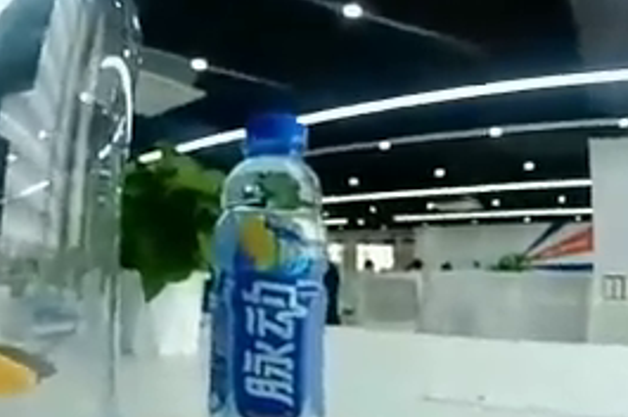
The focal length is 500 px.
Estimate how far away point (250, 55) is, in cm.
377.4
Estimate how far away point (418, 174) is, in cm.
504.6
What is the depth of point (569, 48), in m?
3.271
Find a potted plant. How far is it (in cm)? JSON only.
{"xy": [171, 195], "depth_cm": 65.7}
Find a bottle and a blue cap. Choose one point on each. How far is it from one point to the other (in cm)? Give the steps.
Bottle: at (266, 238), depth ~ 27.4 cm
Blue cap: at (273, 131), depth ~ 29.3 cm
Gap in the image plane ~ 6.4 cm
Depth gap = 29.3 - 27.4 = 1.9 cm
Total distance = sqrt(gap in the image plane**2 + depth gap**2) = sqrt(6.4**2 + 1.9**2) = 6.7 cm
